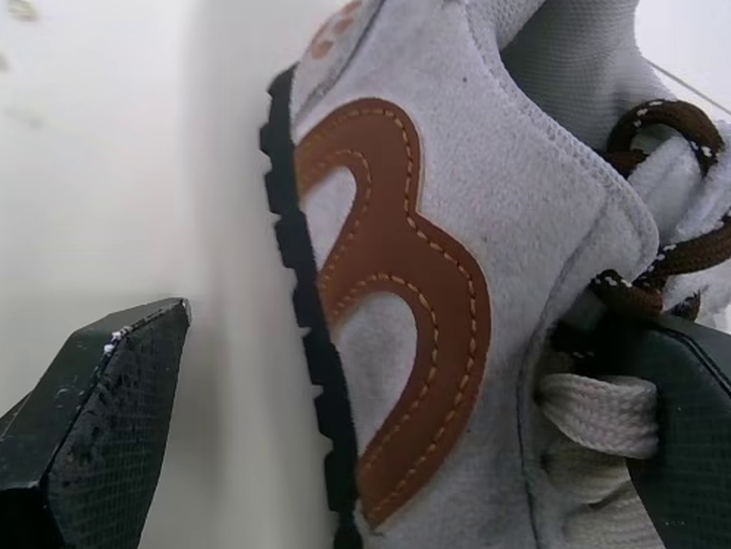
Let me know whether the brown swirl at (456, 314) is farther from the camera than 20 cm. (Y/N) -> N.
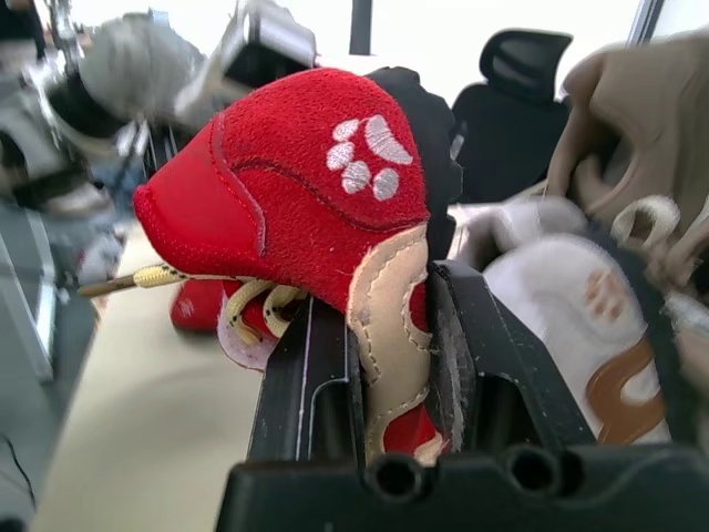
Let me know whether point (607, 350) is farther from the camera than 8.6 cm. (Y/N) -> Y.
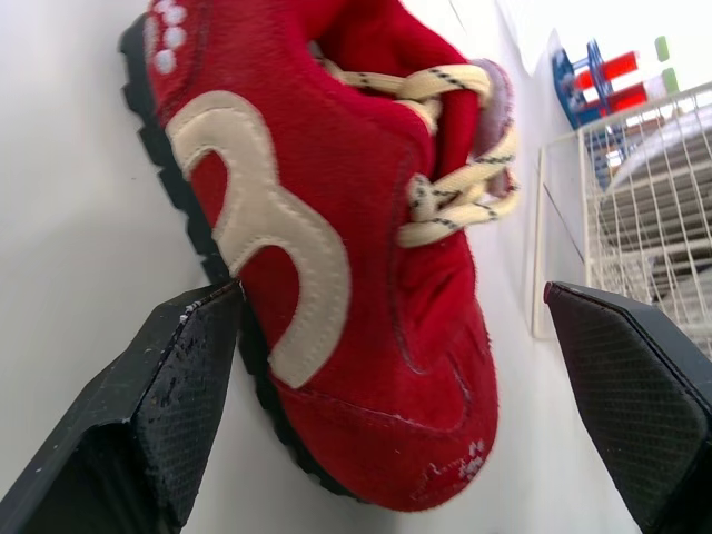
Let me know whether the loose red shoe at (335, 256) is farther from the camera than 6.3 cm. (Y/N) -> Y.
